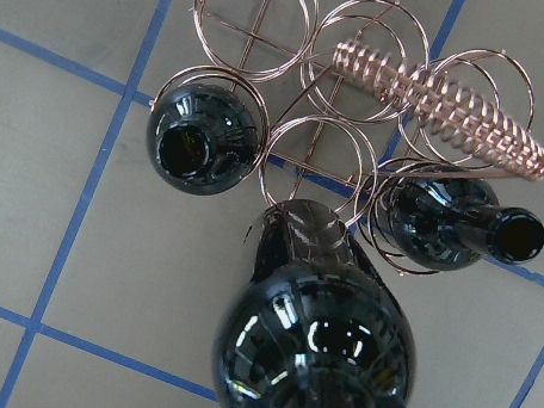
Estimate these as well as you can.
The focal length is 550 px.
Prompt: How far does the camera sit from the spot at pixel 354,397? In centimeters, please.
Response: The estimated depth of the spot at pixel 354,397 from the camera is 14.7cm.

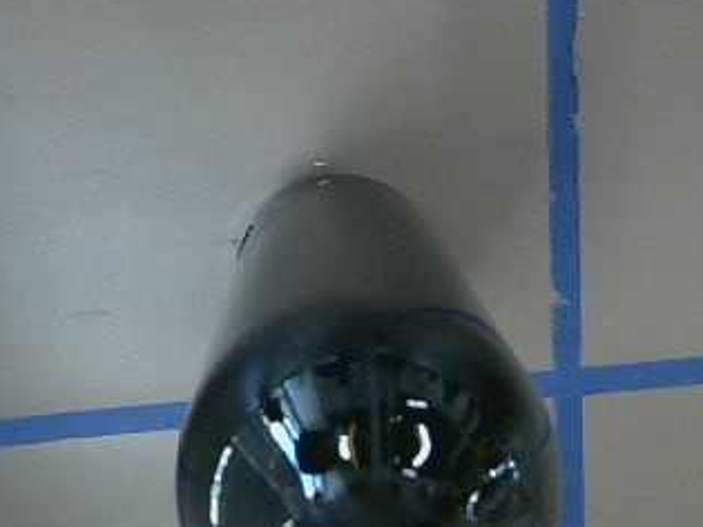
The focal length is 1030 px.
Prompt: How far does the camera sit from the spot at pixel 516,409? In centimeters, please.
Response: The estimated depth of the spot at pixel 516,409 from the camera is 19.0cm.

